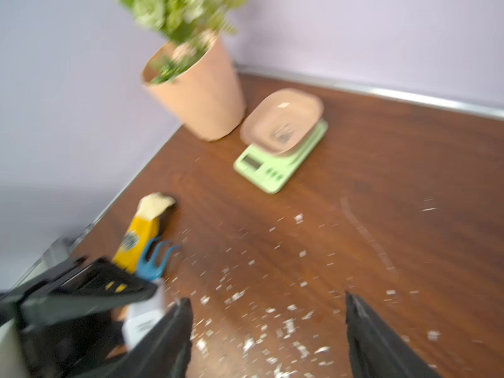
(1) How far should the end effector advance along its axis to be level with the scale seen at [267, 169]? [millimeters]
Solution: About 351mm along the axis.
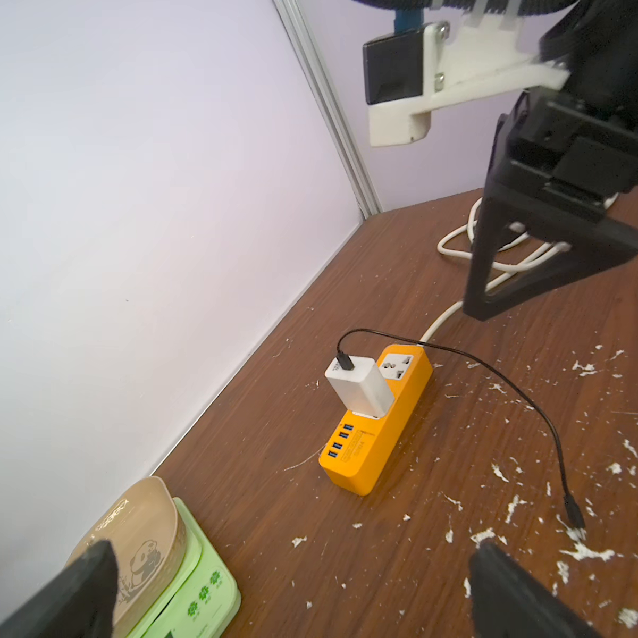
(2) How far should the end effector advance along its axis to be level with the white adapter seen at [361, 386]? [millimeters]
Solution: About 218mm along the axis.
